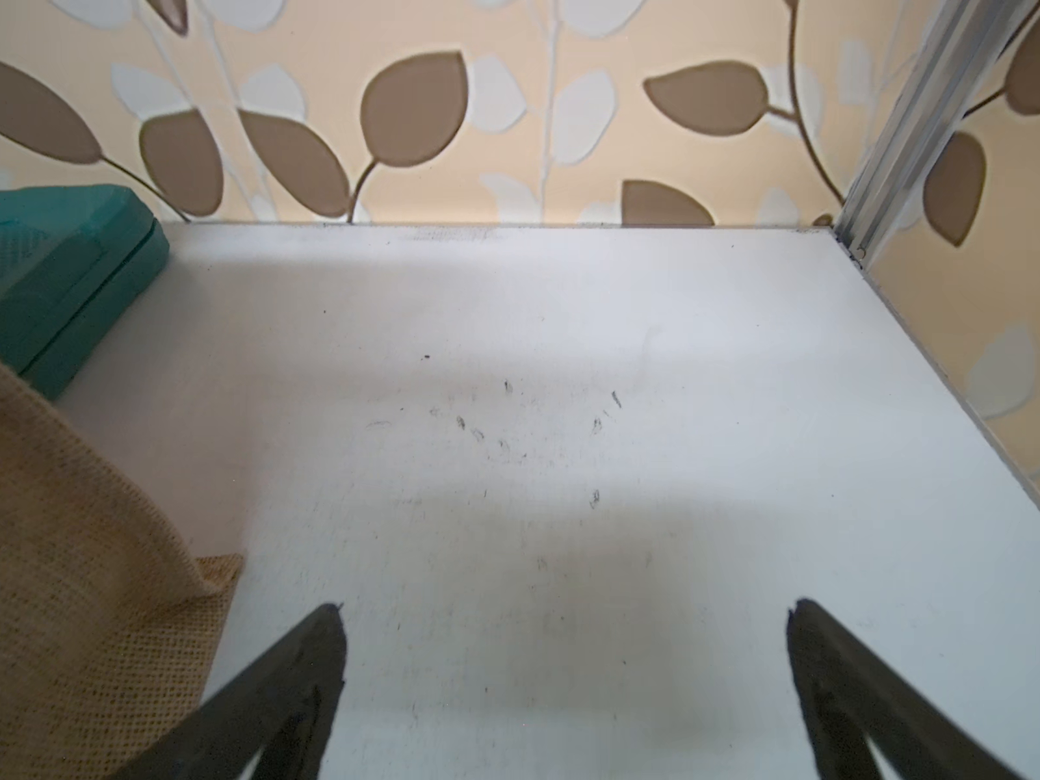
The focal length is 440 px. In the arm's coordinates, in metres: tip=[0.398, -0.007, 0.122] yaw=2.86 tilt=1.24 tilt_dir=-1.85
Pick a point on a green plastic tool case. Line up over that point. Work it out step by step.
Green plastic tool case: pixel (42, 258)
Where the gripper would land: (555, 727)
Offset right in the image ~ -0.324 m
Offset up in the image ~ 0.205 m
Image right, in the arm's axes = (cos(yaw), sin(yaw)) = (cos(2.86), sin(2.86)) = (-0.961, 0.278)
Image up, in the arm's axes = (-sin(yaw), cos(yaw)) = (-0.278, -0.961)
Move = offset right * image right + offset up * image up = -0.324 * (-0.961, 0.278) + 0.205 * (-0.278, -0.961) = (0.254, -0.287) m
Target = tip + move = (0.398, -0.007) + (0.254, -0.287) = (0.652, -0.294) m
Distance to move = sqrt(0.254**2 + (-0.287)**2) = 0.383 m
Lined up before the move (within 0.02 m)? 0.383 >= 0.02, so no
